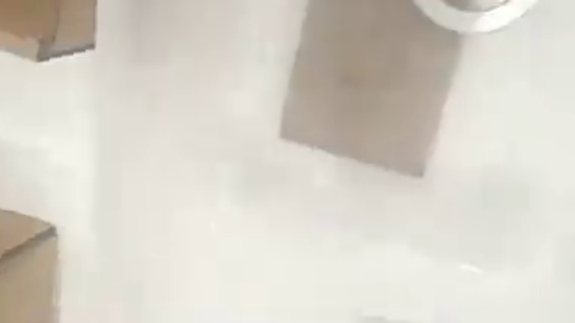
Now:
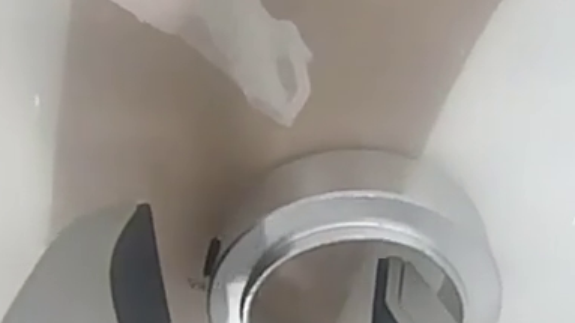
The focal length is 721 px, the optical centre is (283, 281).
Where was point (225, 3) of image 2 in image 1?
out of view
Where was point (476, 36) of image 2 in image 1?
out of view
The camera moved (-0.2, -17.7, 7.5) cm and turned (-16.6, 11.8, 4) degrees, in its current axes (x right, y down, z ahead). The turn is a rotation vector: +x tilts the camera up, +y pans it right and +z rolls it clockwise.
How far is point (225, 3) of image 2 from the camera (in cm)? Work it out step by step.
In image 1: out of view, so can't triangulate
Depth by eye ≈ 10.4 cm
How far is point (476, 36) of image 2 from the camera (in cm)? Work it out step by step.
In image 1: out of view, so can't triangulate
Depth by eye ≈ 10.6 cm
